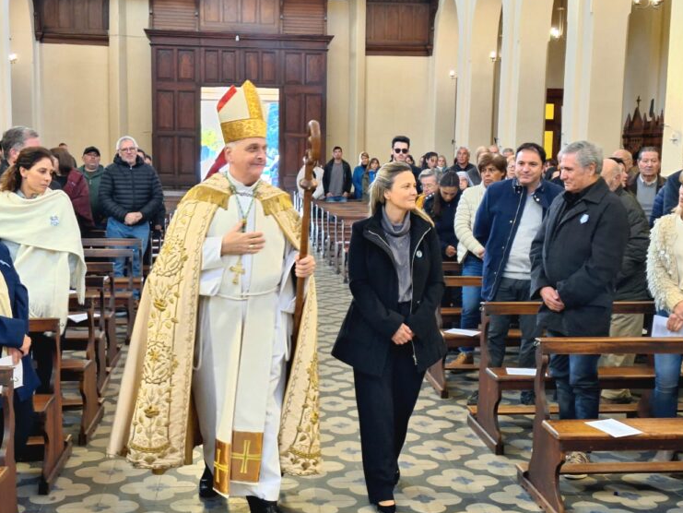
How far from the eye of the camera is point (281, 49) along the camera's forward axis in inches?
764

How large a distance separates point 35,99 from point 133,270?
13070 mm

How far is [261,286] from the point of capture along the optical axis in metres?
3.57

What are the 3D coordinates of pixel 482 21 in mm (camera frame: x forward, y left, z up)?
(15753, -2699, 4489)

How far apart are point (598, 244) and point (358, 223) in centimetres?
129

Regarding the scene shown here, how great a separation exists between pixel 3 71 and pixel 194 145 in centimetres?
553

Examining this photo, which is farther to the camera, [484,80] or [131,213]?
[484,80]

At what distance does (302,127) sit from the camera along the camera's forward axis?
1968cm

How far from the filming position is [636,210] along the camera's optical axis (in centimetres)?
575

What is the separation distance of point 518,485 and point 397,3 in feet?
56.7

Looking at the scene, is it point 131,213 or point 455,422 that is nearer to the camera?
point 455,422

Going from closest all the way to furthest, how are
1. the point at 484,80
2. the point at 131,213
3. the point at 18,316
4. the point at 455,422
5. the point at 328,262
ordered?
the point at 18,316 → the point at 455,422 → the point at 131,213 → the point at 328,262 → the point at 484,80

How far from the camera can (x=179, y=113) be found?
19.3 metres

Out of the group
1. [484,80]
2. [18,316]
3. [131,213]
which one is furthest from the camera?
[484,80]

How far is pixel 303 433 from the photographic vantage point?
11.8 feet

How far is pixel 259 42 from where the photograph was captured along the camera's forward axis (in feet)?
63.4

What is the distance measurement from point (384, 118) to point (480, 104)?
4.47 meters

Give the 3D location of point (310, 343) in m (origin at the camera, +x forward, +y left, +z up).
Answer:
(3.64, 0.14, -0.39)

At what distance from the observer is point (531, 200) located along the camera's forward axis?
5.28 metres

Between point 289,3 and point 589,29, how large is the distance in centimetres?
1029

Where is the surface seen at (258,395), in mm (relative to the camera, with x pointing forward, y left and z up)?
(3547, 358, -598)

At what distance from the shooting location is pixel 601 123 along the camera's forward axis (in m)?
10.9

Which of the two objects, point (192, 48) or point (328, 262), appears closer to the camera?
point (328, 262)
